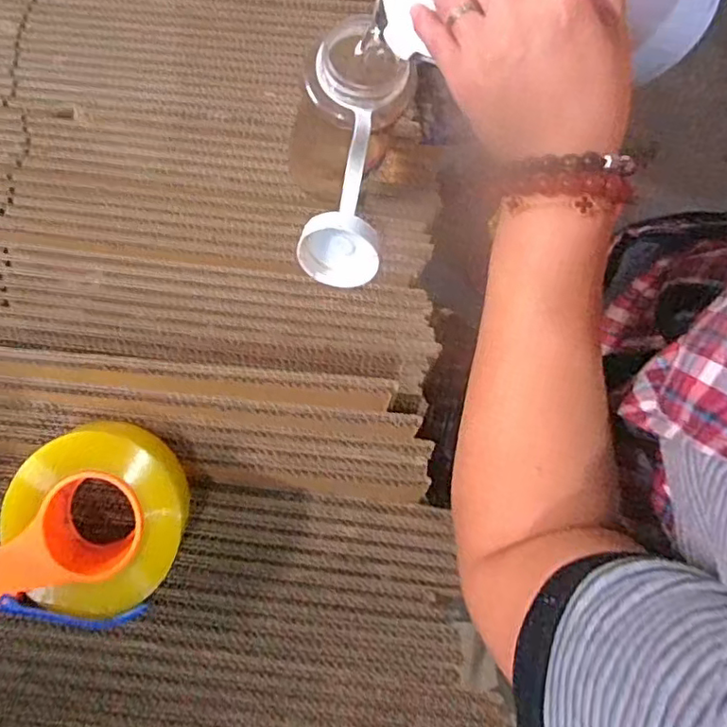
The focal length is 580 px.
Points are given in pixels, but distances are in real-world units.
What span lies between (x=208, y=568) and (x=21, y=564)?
151 millimetres

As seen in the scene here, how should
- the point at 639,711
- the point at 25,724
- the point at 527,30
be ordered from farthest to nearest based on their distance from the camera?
the point at 25,724 → the point at 527,30 → the point at 639,711

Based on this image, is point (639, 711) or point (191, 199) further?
point (191, 199)

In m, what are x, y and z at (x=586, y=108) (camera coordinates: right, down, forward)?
(0.105, -0.124, 0.284)

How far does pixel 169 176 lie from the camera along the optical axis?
545 mm

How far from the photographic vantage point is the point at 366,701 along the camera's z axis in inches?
20.98

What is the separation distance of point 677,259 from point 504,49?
240mm

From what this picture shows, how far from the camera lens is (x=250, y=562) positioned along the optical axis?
522 millimetres

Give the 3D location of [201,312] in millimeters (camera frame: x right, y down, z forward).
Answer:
(-161, -52, 553)

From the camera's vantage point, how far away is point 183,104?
549 mm

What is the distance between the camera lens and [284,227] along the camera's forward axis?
0.563 m

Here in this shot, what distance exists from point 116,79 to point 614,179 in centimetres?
50.0

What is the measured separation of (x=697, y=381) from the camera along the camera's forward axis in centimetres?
27.0

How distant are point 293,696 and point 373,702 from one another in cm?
6.7

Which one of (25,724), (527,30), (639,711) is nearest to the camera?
(639,711)

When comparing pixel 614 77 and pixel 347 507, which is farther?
pixel 347 507

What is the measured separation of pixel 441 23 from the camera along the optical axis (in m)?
0.307

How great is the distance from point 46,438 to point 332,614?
28.8 centimetres

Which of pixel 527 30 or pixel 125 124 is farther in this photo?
pixel 125 124

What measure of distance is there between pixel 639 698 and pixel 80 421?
43.0 centimetres

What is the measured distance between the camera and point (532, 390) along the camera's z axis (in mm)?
313

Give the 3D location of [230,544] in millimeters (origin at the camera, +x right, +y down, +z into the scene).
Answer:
(-120, 153, 521)

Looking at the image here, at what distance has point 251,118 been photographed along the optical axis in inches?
22.03
